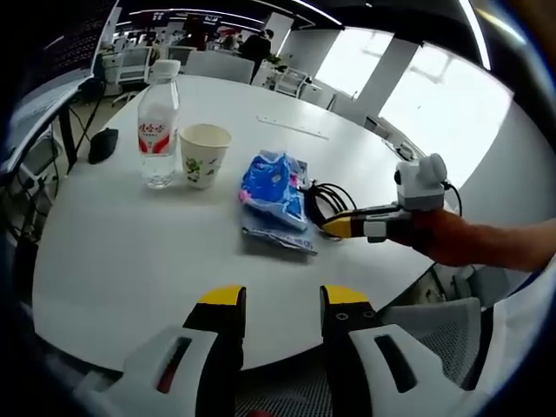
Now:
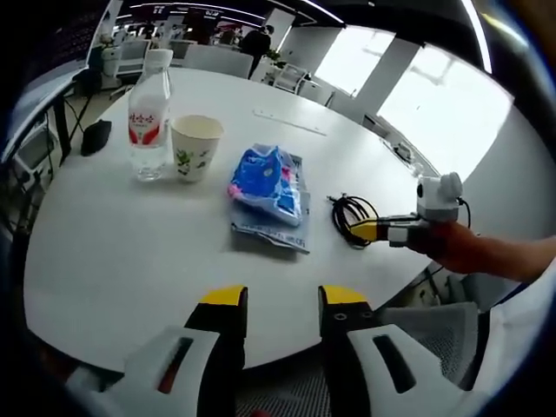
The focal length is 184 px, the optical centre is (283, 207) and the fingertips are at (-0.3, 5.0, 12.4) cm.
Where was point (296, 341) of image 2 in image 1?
[299, 342]
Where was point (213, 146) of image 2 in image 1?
[221, 154]
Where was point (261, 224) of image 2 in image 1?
[270, 228]
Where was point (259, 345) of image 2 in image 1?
[260, 346]
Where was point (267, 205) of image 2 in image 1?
[276, 210]
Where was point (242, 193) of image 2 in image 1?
[252, 198]
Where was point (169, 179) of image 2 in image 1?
[179, 186]
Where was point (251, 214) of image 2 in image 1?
[261, 218]
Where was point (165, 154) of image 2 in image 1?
[174, 162]
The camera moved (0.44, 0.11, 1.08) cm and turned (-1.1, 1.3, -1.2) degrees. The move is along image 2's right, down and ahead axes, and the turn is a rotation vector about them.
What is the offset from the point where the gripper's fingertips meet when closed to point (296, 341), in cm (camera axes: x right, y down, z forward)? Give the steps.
Match in image 1: (299, 342)
Lens distortion: too large to triangulate
Depth by eye: about 16.1 cm
Right of the camera: about 1.4 cm
Down from the camera: about 14.7 cm
Offset = (right, down, depth) - fingertips = (1.4, 14.7, 16.1) - (-0.3, 5.0, 12.4) = (1.7, 9.7, 3.7) cm
Would the fingertips close on that exact spot? no
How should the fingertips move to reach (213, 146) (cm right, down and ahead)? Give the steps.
Match in image 1: (221, 154)
Lens distortion: small
With the camera's turn undone = (221, 154) rotated by (1.1, -1.3, 1.2) degrees = (217, 148)
Parallax in x = 217 - 213 = 4 px, too small to triangulate
Depth by eye: about 21.4 cm
Right of the camera: about -9.0 cm
Down from the camera: about -7.8 cm
Offset = (right, down, depth) - fingertips = (-9.0, -7.8, 21.4) - (-0.3, 5.0, 12.4) = (-8.7, -12.8, 9.0) cm
Would the fingertips close on that exact spot? no
